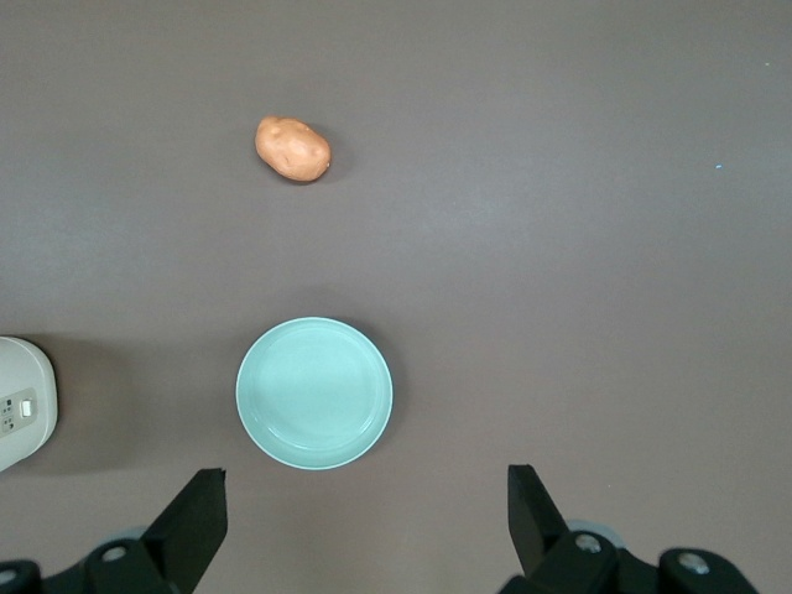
What's the minimum gripper opening that fits around the green plate @ (316, 391), in centimeters? -> about 19.9cm
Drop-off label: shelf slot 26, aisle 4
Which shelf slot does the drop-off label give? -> Slot 26.
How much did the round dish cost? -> I can't tell its price from a photo.
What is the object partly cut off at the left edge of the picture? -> A white appliance with a control panel.
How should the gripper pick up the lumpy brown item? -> Gently, across its narrower side.
